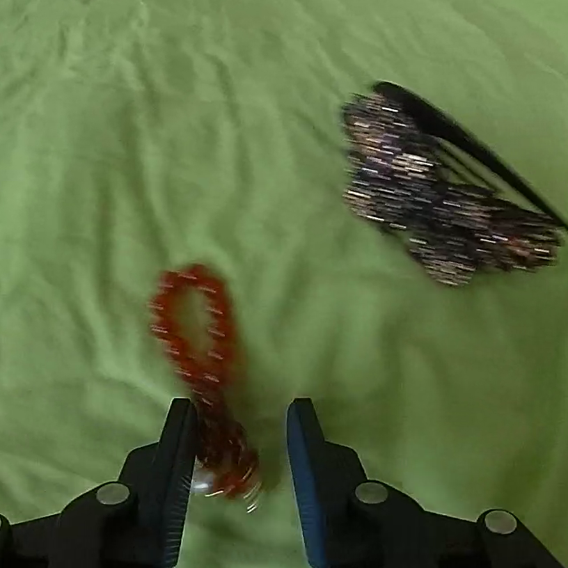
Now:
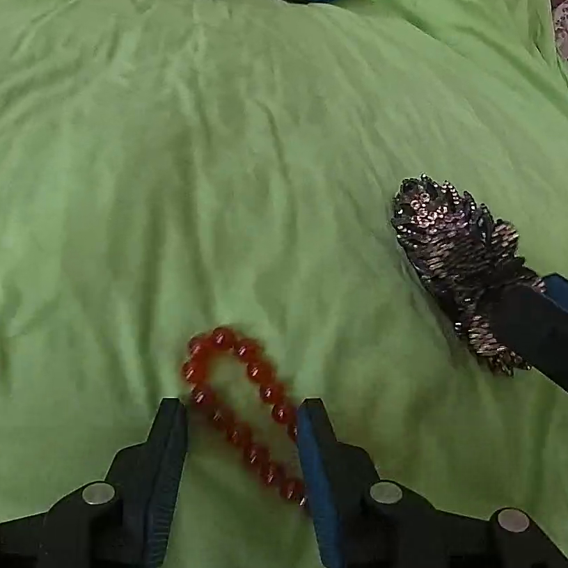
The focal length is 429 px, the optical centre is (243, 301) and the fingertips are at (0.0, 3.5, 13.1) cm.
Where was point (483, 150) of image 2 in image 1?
[470, 49]
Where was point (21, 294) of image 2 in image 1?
out of view
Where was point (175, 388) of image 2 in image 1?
[138, 336]
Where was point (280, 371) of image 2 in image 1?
[240, 304]
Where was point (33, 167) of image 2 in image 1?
out of view
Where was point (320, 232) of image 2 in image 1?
[275, 163]
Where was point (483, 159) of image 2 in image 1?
[471, 58]
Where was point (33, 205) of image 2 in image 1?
[1, 206]
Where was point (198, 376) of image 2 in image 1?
[159, 321]
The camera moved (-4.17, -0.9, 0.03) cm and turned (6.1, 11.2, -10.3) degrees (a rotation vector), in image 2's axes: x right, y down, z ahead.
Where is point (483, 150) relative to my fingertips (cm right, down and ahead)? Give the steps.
Match in image 1: (470, 49)
Lens distortion: too large to triangulate
Depth by eye: about 24.4 cm
Right of the camera: about 16.2 cm
Down from the camera: about -10.2 cm
From the fingertips = (right, down, depth) - fingertips = (16.2, -10.2, 24.4) - (0.0, 3.5, 13.1) = (16.2, -13.7, 11.3) cm
Is that point where the fingertips would close? no
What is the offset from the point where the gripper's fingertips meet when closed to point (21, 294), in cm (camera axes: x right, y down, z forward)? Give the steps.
Match in image 1: out of view, so can't triangulate
Depth by eye: about 11.2 cm
Right of the camera: about -6.4 cm
Down from the camera: about -0.2 cm
From the fingertips = (right, down, depth) - fingertips = (-6.4, -0.2, 11.2) - (0.0, 3.5, 13.1) = (-6.4, -3.7, -1.9) cm
Is that point where the fingertips would close? no
